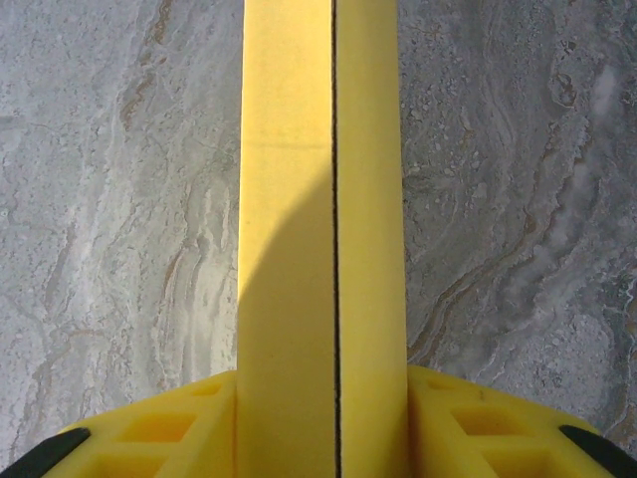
* **farther item, point <415, 15> vs point <323, 109>:** Point <415, 15>.
* **point <47, 136> camera depth:** 212 mm.
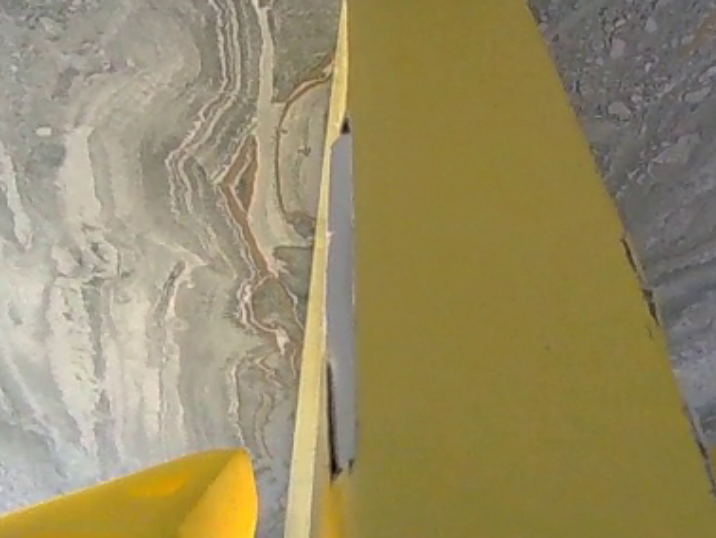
* **farther item, point <250, 448> vs point <622, 512>:** Point <250, 448>.
* **point <366, 336> camera depth:** 75 mm.
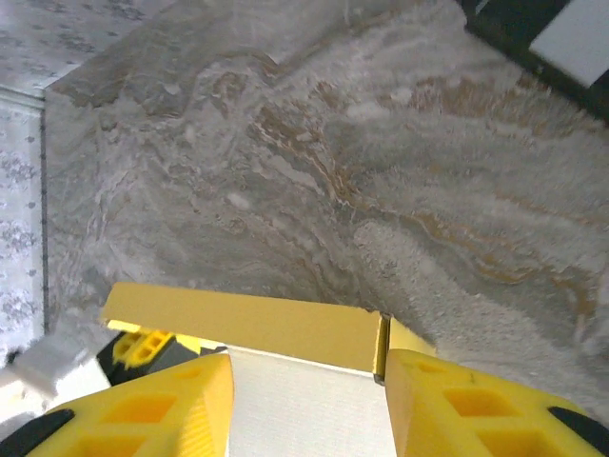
* **farther item, point <497, 62> vs point <130, 405>:** Point <497, 62>.
* **point <79, 294> camera depth:** 558 mm.
